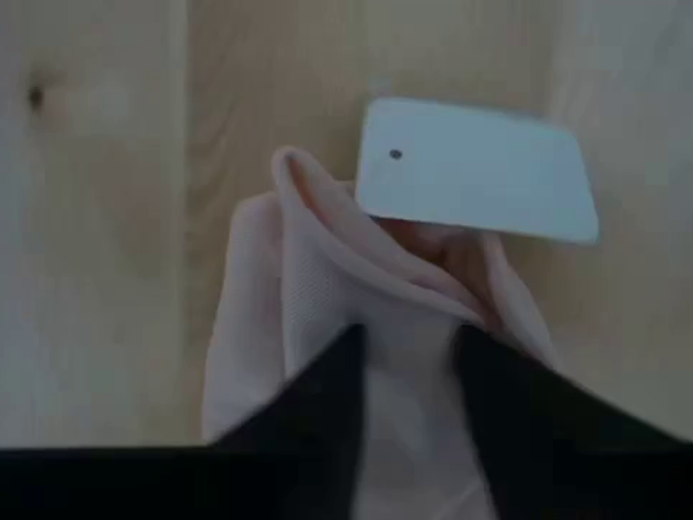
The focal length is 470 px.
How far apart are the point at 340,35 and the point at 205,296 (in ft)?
0.23

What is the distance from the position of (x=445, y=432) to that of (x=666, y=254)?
2.68 inches

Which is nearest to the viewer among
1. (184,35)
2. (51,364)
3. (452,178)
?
(452,178)

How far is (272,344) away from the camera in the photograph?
10.3 centimetres

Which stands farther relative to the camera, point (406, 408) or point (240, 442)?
point (406, 408)

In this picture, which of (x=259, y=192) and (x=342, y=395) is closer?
(x=342, y=395)

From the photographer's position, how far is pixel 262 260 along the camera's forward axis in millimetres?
101

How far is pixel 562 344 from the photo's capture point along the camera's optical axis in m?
0.12

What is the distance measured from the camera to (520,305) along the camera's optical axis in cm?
9.4

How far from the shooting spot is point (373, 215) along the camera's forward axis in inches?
3.59

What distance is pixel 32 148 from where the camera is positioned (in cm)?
11.5

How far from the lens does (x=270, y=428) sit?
0.06 meters

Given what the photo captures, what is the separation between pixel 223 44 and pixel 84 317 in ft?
0.25

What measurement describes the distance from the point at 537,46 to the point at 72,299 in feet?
0.42

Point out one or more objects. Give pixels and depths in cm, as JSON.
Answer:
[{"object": "white tag", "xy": [475, 171], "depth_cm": 8.4}]

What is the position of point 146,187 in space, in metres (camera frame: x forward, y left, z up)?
(0.115, 0.048, 0.018)

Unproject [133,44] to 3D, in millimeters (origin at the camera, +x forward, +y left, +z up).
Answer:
(108, 48, 49)

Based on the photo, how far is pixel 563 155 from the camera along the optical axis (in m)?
0.09
